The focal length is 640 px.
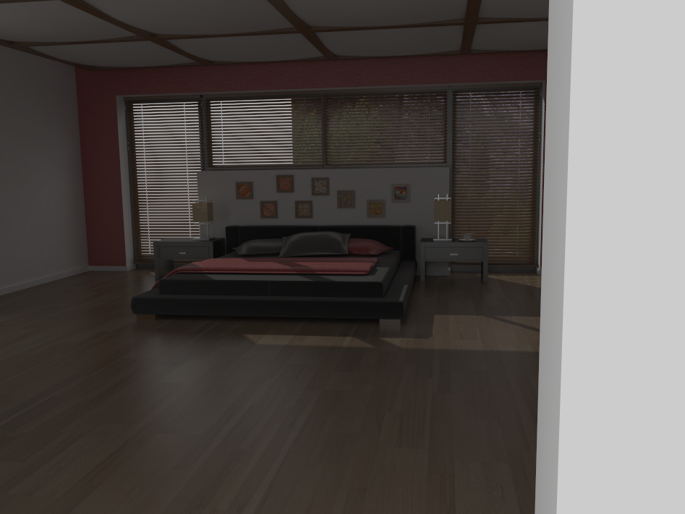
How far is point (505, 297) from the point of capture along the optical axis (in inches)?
232

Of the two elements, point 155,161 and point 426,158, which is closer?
point 426,158

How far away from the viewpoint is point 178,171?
7808 millimetres

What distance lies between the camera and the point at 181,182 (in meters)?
7.79

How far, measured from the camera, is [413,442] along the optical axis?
108 inches

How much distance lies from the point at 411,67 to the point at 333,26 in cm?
180

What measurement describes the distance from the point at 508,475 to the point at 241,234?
17.4 ft

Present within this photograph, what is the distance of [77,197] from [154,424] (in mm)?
5450

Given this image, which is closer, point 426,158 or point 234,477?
point 234,477

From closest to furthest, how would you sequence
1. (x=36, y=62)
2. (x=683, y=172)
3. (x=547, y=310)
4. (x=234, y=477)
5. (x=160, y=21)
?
(x=683, y=172) < (x=547, y=310) < (x=234, y=477) < (x=160, y=21) < (x=36, y=62)

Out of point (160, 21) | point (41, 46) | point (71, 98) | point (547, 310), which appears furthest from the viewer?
point (71, 98)

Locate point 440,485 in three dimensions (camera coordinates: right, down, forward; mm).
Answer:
(360, 841, 2358)

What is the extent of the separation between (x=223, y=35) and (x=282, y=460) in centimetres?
421

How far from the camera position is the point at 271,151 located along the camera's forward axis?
7.65 meters

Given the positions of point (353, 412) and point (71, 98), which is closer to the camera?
point (353, 412)

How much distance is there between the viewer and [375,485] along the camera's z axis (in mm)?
2367

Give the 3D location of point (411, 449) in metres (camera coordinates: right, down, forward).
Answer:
(0.29, 0.80, 2.67)

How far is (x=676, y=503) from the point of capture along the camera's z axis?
0.88 meters

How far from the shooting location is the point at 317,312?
194 inches

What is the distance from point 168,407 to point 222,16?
9.94ft

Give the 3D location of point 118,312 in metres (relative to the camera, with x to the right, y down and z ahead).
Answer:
(-1.91, 0.47, 5.48)

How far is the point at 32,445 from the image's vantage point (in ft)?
9.08

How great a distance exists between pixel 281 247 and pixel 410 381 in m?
3.42
